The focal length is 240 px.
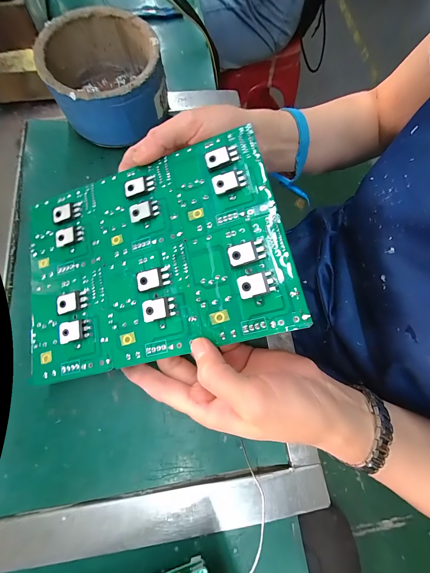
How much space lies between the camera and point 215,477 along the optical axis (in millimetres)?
194

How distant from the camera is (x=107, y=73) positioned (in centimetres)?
30.9

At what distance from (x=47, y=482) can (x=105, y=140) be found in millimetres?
331

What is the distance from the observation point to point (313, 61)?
0.90 meters

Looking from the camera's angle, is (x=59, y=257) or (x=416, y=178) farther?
(x=59, y=257)

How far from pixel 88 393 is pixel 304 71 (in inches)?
47.67

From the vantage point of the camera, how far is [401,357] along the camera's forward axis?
200mm

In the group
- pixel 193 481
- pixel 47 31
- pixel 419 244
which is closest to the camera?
pixel 419 244

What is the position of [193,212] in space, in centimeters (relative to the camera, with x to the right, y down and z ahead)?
(-1.7, -5.8, 18.9)

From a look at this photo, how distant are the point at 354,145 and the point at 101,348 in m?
0.36

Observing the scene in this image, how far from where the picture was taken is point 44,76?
23.0 cm

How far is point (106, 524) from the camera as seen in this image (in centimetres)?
17.9

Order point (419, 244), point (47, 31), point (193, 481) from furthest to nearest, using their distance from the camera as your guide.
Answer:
point (47, 31), point (193, 481), point (419, 244)

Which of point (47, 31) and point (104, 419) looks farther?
point (47, 31)

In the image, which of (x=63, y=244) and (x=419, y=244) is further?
(x=63, y=244)

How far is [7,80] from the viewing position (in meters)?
0.27

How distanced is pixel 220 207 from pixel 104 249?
10.2 centimetres

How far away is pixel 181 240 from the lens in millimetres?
187

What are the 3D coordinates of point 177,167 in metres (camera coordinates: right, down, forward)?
(-0.031, -0.099, 0.201)

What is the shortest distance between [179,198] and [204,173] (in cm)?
2.8

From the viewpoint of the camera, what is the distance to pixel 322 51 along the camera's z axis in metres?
0.89

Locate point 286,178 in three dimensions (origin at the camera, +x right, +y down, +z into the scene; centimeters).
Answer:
(8.4, -12.6, 28.1)

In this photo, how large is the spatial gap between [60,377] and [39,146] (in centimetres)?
27.4
